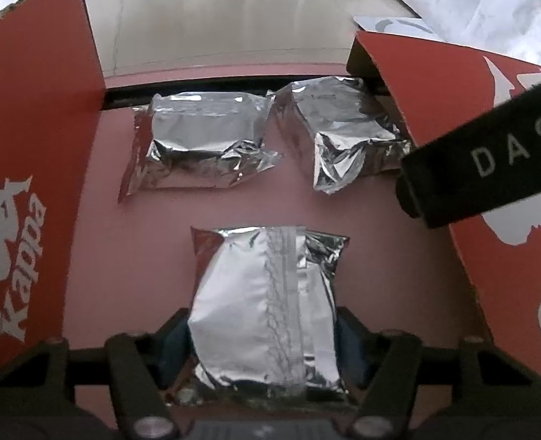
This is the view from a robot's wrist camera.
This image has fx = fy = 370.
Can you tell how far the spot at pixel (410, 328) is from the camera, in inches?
6.8
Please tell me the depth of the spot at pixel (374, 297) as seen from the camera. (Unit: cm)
18.2
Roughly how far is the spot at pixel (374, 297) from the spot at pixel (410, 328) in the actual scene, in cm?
2.5
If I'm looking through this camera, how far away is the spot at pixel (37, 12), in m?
0.124
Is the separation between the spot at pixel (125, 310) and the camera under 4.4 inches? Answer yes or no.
No
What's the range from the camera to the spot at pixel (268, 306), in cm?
13.7
